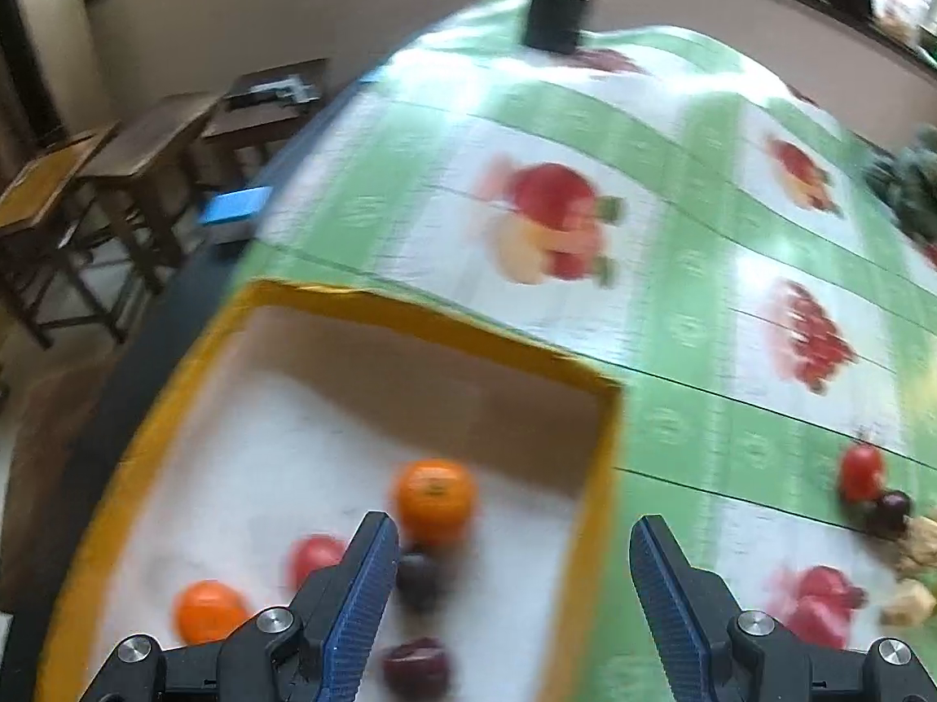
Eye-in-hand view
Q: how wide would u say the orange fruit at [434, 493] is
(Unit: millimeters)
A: 31 mm
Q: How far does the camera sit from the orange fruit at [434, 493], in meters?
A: 0.187 m
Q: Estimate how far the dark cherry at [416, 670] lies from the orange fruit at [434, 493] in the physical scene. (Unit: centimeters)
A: 6.8 cm
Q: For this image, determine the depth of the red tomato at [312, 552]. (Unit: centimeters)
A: 17.4 cm
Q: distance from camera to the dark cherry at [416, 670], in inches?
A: 6.4 in
